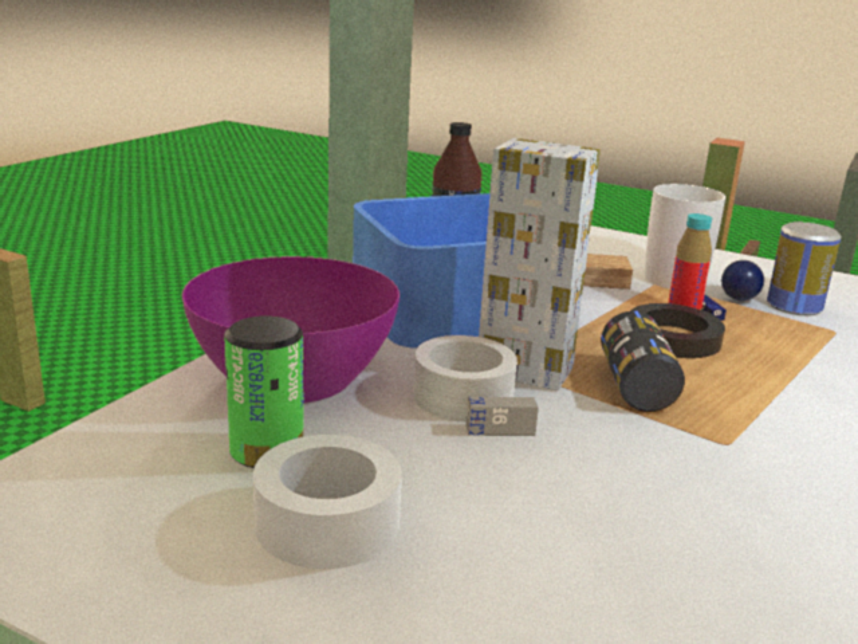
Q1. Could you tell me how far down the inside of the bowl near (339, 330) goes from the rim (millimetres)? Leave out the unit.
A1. 96

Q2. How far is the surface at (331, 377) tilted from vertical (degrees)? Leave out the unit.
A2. 31

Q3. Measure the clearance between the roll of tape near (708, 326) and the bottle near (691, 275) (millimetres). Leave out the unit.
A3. 7

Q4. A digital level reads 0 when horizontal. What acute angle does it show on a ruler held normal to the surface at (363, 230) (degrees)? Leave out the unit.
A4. 0

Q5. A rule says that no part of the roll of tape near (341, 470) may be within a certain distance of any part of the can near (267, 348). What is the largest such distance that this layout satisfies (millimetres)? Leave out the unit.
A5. 32

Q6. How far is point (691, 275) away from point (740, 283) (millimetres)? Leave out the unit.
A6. 113

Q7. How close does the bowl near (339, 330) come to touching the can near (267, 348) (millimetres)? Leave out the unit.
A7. 12

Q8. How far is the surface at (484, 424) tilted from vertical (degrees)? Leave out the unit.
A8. 0

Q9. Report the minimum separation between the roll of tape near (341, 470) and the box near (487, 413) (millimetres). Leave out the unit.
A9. 133

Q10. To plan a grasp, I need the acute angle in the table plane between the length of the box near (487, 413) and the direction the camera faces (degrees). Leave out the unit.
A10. 84

